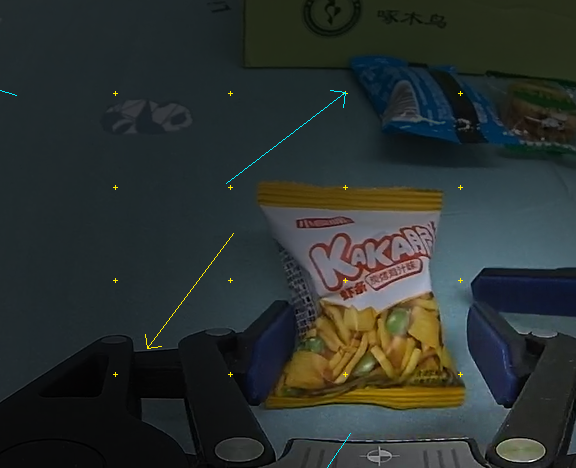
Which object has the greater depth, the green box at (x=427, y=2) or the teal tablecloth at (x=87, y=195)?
The green box.
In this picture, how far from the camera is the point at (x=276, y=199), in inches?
Approximately 6.1 inches.
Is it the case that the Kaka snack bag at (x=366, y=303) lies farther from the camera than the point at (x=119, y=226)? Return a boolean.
False
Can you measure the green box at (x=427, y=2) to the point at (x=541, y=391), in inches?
Approximately 10.0 inches.
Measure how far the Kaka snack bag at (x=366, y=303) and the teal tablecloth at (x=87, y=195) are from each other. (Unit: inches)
Approximately 5.6 inches.
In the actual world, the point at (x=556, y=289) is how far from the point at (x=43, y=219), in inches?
Approximately 8.5 inches.
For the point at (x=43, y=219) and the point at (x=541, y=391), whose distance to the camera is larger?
The point at (x=43, y=219).
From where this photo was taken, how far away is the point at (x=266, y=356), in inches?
Approximately 4.5 inches.
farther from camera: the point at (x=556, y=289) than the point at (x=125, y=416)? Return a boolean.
True
